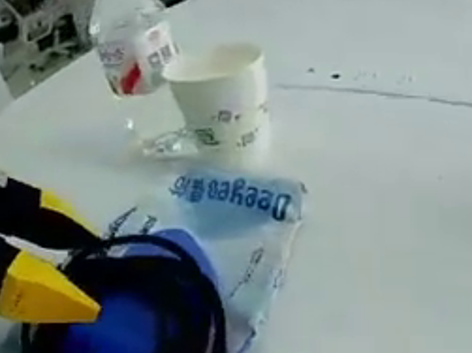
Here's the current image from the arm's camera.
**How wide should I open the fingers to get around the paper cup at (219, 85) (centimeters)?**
I'd estimate 6.5 cm.

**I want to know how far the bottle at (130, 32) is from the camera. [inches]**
Roughly 11.2 in from the viewpoint.

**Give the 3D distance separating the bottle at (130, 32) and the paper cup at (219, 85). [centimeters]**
~8.5 cm

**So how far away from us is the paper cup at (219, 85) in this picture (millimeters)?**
261 mm, roughly.

